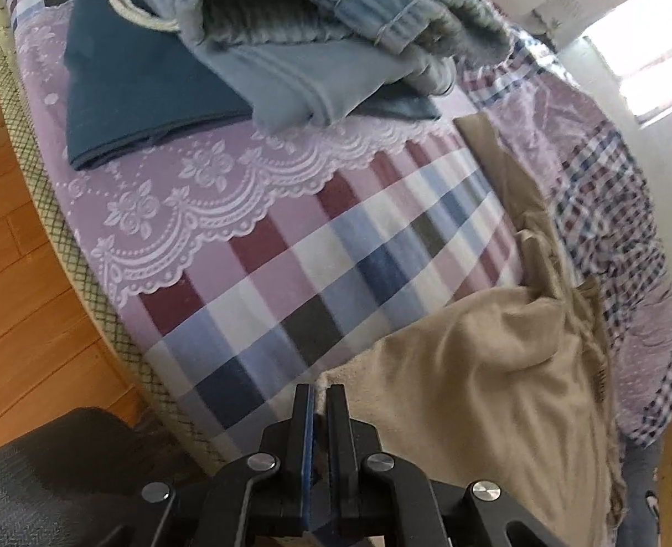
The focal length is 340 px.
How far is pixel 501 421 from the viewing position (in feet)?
0.600

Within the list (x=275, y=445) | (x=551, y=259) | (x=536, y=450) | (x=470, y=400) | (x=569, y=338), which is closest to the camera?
(x=275, y=445)

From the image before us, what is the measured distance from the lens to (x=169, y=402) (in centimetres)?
14.0

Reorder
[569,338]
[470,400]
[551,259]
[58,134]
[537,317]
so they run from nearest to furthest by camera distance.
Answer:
1. [58,134]
2. [470,400]
3. [537,317]
4. [569,338]
5. [551,259]

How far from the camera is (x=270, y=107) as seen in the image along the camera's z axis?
0.419 feet

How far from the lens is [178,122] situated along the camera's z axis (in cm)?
13.3

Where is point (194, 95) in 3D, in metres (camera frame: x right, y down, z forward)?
(-0.065, -0.086, 0.136)

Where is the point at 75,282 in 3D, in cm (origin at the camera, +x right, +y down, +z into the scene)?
(-12.9, 0.1, 13.5)

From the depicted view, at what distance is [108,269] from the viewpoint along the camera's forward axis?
0.410 ft

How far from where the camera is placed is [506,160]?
34.9cm

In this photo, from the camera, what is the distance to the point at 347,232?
175mm

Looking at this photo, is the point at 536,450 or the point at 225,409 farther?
the point at 536,450

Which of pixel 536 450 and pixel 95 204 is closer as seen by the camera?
pixel 95 204

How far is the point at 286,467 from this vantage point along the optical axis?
76 mm

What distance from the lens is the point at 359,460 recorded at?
0.081m

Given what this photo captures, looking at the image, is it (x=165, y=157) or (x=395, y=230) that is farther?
(x=395, y=230)

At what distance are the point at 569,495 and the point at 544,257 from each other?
228 millimetres

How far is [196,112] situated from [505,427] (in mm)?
248

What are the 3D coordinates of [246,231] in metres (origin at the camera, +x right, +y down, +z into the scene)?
(-0.041, -0.019, 0.153)

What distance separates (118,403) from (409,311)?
1.573 feet

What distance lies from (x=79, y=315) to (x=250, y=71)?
50.7 centimetres

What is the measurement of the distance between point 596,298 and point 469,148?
13.79 inches

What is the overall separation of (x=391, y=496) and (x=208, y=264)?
0.385ft
